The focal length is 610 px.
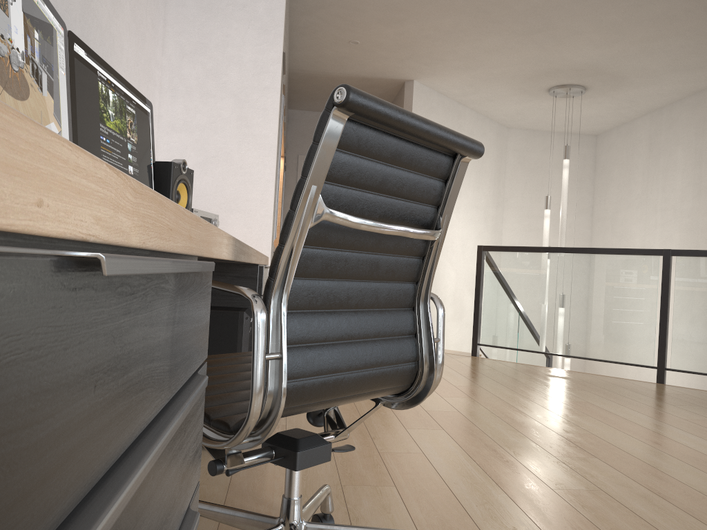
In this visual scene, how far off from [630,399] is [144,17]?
347cm

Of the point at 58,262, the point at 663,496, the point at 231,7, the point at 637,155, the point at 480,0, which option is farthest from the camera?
the point at 637,155

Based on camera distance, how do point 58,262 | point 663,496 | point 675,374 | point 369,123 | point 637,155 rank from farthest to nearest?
point 637,155, point 675,374, point 663,496, point 369,123, point 58,262

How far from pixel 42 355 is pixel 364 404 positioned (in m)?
3.10

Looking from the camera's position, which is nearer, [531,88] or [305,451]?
[305,451]

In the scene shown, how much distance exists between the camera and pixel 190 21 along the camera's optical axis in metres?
3.11

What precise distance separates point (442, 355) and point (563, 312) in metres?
3.96

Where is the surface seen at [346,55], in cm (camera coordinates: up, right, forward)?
(195, -7, 568)

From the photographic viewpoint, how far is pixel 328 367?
112 centimetres

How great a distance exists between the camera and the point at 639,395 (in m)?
3.98

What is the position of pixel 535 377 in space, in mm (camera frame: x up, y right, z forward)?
(-827, 1341, 4514)

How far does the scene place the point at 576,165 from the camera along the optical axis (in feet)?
26.7

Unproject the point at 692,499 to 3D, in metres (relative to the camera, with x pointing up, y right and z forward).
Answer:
(-0.79, 1.14, 2.06)

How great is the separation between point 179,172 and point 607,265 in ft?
12.0

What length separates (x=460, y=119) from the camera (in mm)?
7047

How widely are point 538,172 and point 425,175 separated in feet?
23.9

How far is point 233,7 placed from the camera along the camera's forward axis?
3.14 metres

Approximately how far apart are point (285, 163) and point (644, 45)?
4.24m

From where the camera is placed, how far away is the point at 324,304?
113 cm

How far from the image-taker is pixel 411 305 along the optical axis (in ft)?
4.44

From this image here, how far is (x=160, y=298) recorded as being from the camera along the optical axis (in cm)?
46

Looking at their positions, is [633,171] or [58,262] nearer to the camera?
[58,262]

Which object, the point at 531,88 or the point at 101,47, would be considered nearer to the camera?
the point at 101,47
